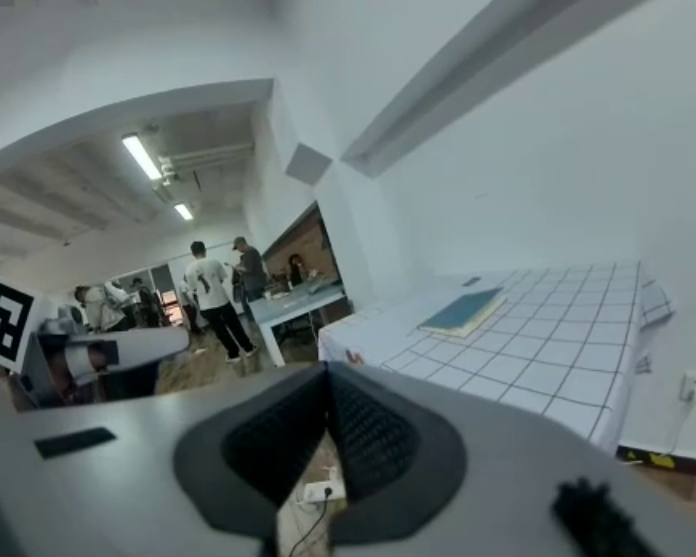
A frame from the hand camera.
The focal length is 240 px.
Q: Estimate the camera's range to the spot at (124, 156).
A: 2.49 m.
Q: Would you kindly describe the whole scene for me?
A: This is a wide-angle view of a white-walled indoor space, with dark gripper jaws in the foreground. On the right is a surface covered with a checked cloth, and on the left an opening leads to a room where several people are standing or sitting near tables. Ceiling lights are on in the room beyond.
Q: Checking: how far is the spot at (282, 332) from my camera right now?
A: 3.30 m.
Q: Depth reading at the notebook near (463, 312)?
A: 0.63 m.
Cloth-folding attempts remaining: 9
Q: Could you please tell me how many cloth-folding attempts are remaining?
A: 9 attempts.
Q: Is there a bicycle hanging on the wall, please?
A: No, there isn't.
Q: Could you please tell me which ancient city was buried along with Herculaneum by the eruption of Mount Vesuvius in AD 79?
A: The city was Pompeii.
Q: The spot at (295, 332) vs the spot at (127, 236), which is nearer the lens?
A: The spot at (295, 332).
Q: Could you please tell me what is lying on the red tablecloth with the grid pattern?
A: The tablecloth with the grid pattern is actually white with dark lines, and a blue book or notebook is lying on it.
